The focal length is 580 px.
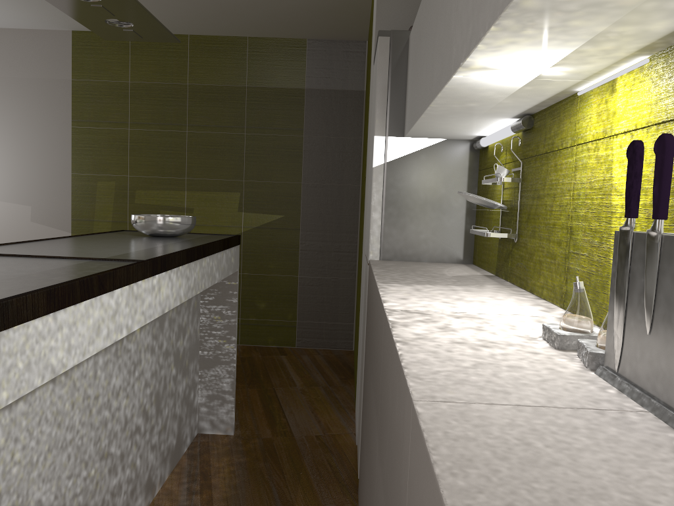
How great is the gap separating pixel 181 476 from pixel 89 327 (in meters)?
1.67

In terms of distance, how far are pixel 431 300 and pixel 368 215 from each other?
4.24ft

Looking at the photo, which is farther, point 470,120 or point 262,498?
point 262,498

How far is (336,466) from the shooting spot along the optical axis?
2.97 m

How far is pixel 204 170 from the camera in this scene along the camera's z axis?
206 inches

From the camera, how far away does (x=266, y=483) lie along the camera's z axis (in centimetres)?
276

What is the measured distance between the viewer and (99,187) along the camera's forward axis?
5.27 metres

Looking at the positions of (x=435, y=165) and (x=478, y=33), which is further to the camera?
(x=435, y=165)

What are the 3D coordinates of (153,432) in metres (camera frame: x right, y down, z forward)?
(-0.80, 0.78, 2.53)

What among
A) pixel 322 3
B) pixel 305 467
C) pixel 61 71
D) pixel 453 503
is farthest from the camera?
pixel 61 71

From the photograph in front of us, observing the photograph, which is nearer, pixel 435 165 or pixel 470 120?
pixel 470 120

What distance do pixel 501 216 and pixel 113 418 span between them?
1580mm

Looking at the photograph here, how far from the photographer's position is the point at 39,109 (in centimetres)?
522

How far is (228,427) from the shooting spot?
330 centimetres

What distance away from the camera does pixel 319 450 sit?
3.14 m

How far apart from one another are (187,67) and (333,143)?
57.3 inches

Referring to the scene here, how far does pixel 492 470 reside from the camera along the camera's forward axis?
1.81 ft

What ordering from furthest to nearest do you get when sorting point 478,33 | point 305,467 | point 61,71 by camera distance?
point 61,71, point 305,467, point 478,33

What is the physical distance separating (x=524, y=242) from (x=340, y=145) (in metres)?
3.50

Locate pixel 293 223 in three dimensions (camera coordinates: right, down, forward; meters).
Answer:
(-0.39, -0.27, 5.25)

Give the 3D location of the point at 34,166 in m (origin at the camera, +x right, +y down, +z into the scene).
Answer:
(-2.73, -0.78, 5.26)

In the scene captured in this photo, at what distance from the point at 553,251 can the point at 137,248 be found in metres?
1.49

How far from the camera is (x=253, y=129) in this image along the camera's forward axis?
5186 mm
